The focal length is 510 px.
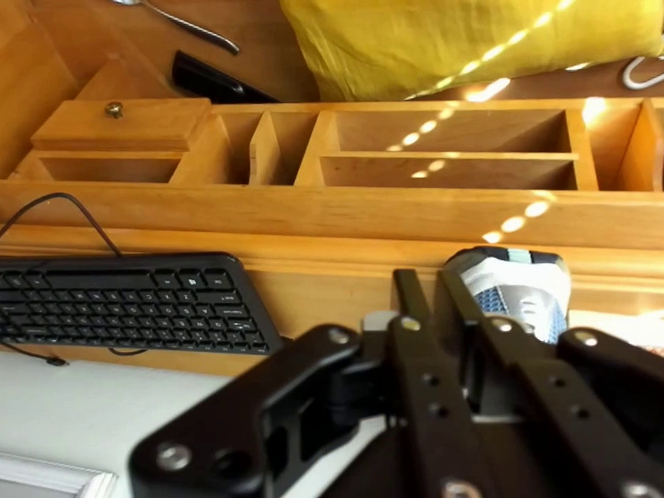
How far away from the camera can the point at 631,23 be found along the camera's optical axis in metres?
0.527

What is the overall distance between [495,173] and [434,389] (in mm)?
464

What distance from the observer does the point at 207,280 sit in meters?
0.409

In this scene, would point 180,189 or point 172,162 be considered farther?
point 172,162

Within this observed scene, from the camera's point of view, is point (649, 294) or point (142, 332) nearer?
point (649, 294)

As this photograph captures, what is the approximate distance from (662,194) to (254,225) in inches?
12.56

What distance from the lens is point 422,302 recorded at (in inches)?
5.62

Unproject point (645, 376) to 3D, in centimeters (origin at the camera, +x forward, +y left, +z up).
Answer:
(10.6, -6.5, -2.7)

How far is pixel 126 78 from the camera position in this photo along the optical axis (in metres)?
0.781

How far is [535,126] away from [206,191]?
36.8 centimetres

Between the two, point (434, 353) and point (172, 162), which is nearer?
point (434, 353)

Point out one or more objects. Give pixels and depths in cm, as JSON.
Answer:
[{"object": "black keyboard", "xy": [146, 301], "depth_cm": 45.0}]

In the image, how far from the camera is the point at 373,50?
59.9 cm

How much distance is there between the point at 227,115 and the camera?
637 mm

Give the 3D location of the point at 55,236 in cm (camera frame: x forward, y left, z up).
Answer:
(46.3, 25.2, 1.2)

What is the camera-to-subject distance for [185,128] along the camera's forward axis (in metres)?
0.586

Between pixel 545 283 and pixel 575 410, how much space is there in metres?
0.247

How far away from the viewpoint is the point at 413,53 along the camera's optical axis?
1.924 ft
